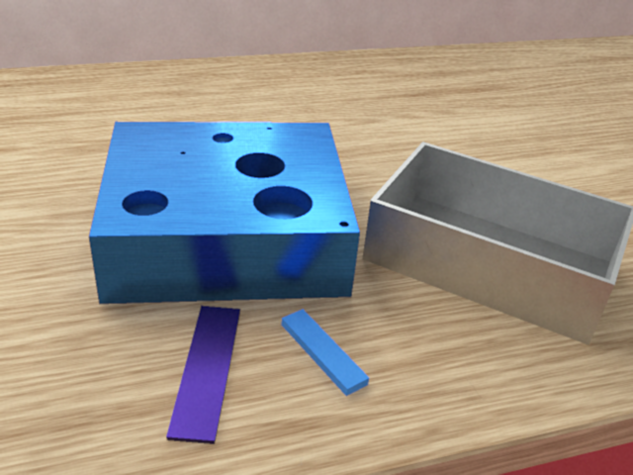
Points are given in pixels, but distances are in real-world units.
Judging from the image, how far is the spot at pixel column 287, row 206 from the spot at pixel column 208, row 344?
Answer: 11.6 cm.
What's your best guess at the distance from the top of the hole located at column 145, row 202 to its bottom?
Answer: 1.1 cm.
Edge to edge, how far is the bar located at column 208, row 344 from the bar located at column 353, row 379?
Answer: 2.8 cm.
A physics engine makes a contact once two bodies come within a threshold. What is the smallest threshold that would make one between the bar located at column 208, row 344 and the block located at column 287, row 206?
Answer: 0.7 cm.
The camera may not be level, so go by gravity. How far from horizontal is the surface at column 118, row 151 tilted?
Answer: 0°.
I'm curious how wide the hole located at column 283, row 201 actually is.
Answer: 4.1 cm.
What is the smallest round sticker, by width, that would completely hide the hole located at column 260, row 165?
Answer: 3.7 cm.
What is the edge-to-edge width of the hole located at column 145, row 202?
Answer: 3.0 cm.
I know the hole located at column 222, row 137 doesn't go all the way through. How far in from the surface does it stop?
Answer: 0.4 cm.
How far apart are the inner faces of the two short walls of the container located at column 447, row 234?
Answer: 15.9 cm.
